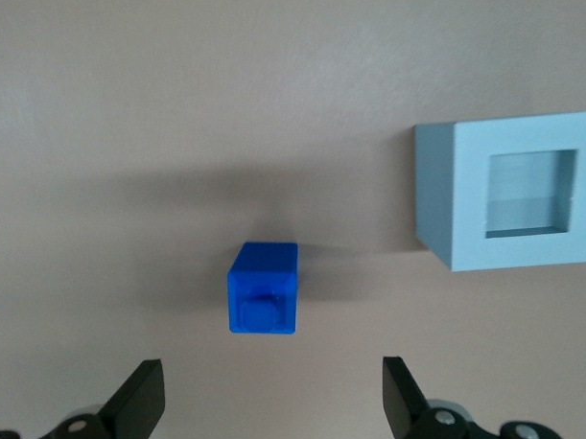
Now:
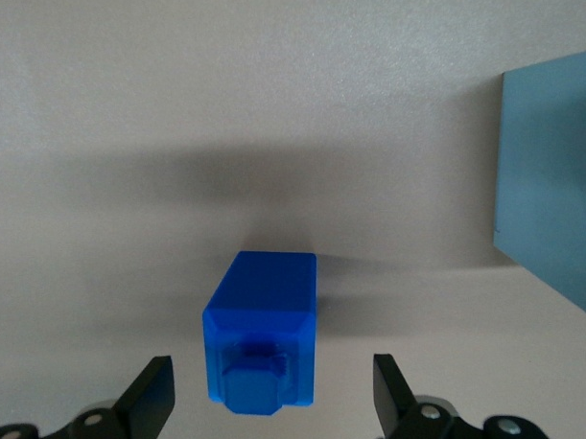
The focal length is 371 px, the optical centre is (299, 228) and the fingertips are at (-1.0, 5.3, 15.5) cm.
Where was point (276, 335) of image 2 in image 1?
[272, 286]
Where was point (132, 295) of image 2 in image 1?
[169, 275]
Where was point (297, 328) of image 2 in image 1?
[285, 281]
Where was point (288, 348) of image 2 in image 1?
[279, 294]
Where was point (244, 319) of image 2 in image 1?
[253, 277]
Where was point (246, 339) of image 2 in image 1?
[254, 289]
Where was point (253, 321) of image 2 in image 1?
[259, 278]
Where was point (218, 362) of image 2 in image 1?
[237, 303]
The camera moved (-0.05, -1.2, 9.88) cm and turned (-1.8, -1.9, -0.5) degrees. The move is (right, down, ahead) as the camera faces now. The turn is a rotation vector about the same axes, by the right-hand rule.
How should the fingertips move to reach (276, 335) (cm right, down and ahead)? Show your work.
Match in image 1: (272, 286)
Lens distortion: small
With the camera's turn undone = (272, 286) rotated by (1.8, 1.9, 0.5) degrees = (284, 274)
Shift in y = 274 − 335 = -61 px
Pixels from centre = 274 − 228 = 46 px
Depth = (focal length × move down − pixels from centre × move ahead) / shift = (371 × (-1.2) − 46 × 9.88) / (-61) = (-445.2 − 454.48) / (-61) = -899.68 / (-61) = 14.7 cm
Right of the camera = (x − centre x) × depth / focal length = (276 − 299) × 14.7 / 371 = -0.9 cm
Down from the camera = (y − centre y) × depth / focal length = (335 − 228) × 14.7 / 371 = 4.2 cm
From the fingertips = (right, down, depth) − fingertips = (-0.9, 4.2, 14.7) − (-1.0, 5.3, 15.5) = (0.1, -1.1, -0.8) cm
Between the fingers? maybe
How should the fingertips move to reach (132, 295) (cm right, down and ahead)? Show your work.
Match in image 1: (169, 275)
Lens distortion: small
With the camera's turn undone = (169, 275) rotated by (1.8, 1.9, 0.5) degrees = (183, 262)
Shift in x = 183 − 132 = 51 px
Pixels from centre = 183 − 299 = -116 px
Depth = (focal length × move right − pixels from centre × move ahead) / shift = (371 × (-0.05) − (-116) × 9.88) / 51 = (-18.55 − (-1146.08)) / 51 = 1127.53 / 51 = 22.1 cm
Right of the camera = (x − centre x) × depth / focal length = (132 − 299) × 22.1 / 371 = -9.9 cm
Down from the camera = (y − centre y) × depth / focal length = (295 − 228) × 22.1 / 371 = 4.0 cm
From the fingertips = (right, down, depth) − fingertips = (-9.9, 4.0, 22.1) − (-1.0, 5.3, 15.5) = (-8.9, -1.3, 6.6) cm
Between the fingers? no
